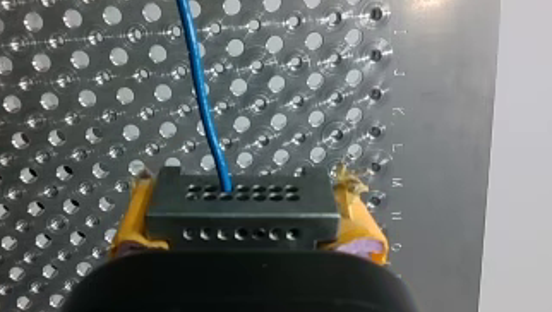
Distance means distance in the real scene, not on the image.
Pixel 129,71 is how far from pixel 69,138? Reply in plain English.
Best guess: 50 millimeters.
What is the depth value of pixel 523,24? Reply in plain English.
274 millimeters or so.
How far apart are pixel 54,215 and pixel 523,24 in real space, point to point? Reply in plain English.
Around 272 millimeters, point to point.
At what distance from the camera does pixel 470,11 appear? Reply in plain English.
Somewhere near 264 millimeters.
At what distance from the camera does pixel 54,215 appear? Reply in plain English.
The camera is 285 millimeters from pixel 54,215.
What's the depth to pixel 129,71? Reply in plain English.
Somewhere near 263 millimeters.
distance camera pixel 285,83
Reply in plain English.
270 millimeters from the camera.
